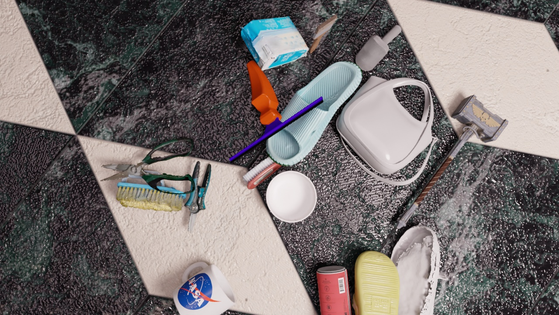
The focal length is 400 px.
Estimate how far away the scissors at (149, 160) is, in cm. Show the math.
Edge pixels: (101, 180), (192, 180)
Physical span parallel to the image plane ≈ 19.0 cm
Span in pixels = 192 - 101 = 91 px
Distance from the camera = focal length × physical span / span in pixels = 400 × 19.0 / 91 = 83.5 cm
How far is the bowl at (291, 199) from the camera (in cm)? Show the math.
Edge pixels: (291, 170), (291, 222)
Physical span parallel to the image plane ≈ 10.9 cm
Span in pixels = 222 - 170 = 52 px
Distance from the camera = focal length × physical span / span in pixels = 400 × 10.9 / 52 = 83.8 cm
